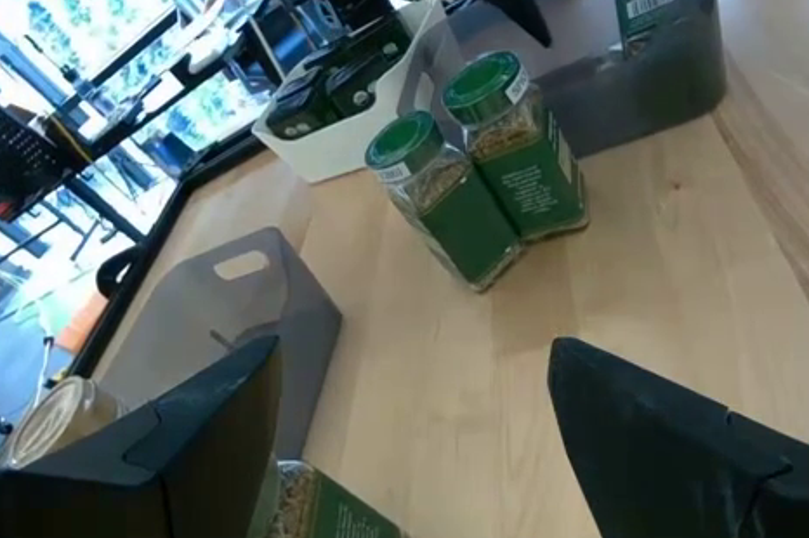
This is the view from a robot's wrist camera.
**Which way, left or right, should you tell someone standing behind the camera and facing the same way to turn so the grey bin seen at (242, 292) is straight ahead?
(A) left
(B) right**
(A)

**With sorted(objs, key=lambda o: -o.x), would the grey bin seen at (242, 292) appear before or after a detection at the image's centre column?
(A) before
(B) after**
(B)

